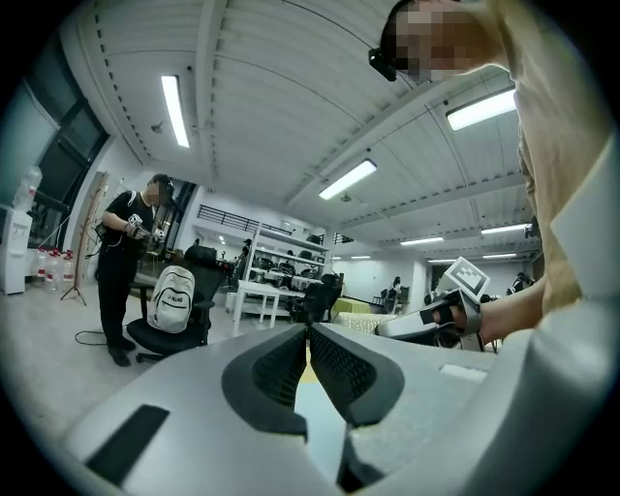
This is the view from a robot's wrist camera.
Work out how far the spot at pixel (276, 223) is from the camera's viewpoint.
The camera is 218.0 inches from the spot at pixel (276, 223).
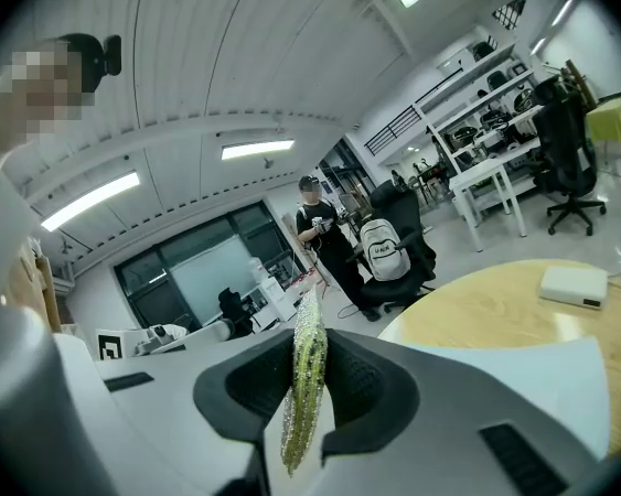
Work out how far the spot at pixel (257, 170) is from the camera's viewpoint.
The camera is 138.7 inches from the spot at pixel (257, 170).
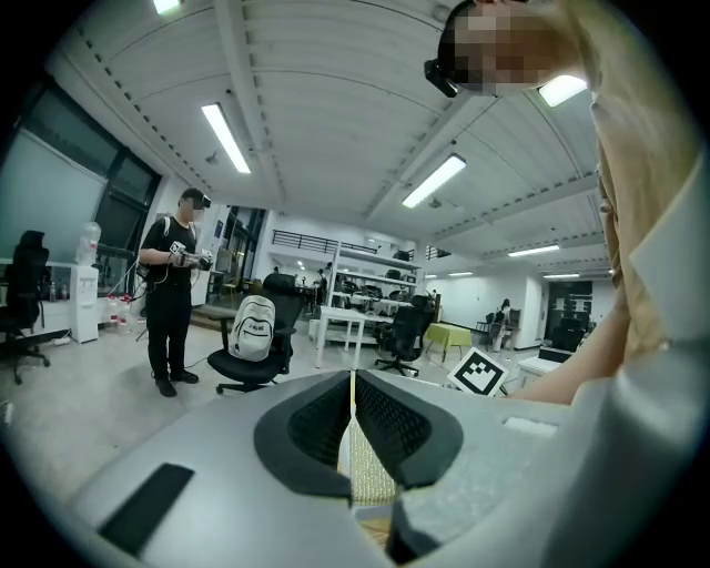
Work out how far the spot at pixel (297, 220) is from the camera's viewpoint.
The camera is 210.7 inches from the spot at pixel (297, 220).
